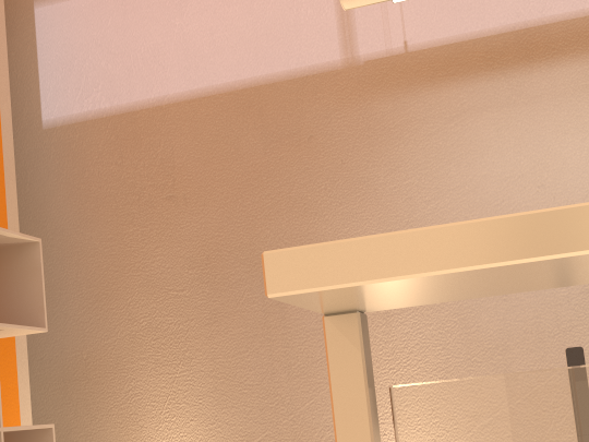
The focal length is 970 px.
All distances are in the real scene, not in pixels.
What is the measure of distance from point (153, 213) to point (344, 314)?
13.9ft

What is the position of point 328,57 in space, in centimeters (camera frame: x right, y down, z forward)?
(17, -79, 478)

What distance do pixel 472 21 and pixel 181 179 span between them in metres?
1.60

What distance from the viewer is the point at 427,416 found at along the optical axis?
75 centimetres

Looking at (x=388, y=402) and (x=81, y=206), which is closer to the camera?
(x=388, y=402)

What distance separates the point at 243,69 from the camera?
4893 millimetres

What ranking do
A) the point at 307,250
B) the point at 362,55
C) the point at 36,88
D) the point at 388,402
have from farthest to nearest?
1. the point at 36,88
2. the point at 362,55
3. the point at 388,402
4. the point at 307,250

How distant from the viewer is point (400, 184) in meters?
4.57

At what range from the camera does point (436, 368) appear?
4.38m

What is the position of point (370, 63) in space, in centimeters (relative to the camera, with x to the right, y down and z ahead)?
(36, -75, 471)

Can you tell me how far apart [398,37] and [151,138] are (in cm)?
134

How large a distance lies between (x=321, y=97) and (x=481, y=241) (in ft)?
13.9

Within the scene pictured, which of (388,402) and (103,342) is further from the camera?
(103,342)

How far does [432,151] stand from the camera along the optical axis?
4.56 metres

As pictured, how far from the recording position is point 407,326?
4.45 m

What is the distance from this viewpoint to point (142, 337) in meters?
4.81

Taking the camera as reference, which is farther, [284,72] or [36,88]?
[36,88]

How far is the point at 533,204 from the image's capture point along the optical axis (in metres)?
4.39

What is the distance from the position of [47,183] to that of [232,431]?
1.65 m

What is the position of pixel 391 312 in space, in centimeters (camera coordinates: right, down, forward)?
(45, 43, 448)

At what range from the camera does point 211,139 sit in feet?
16.0

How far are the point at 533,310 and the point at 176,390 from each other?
1752mm

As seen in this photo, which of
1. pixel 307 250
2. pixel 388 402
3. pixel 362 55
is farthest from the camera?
pixel 362 55
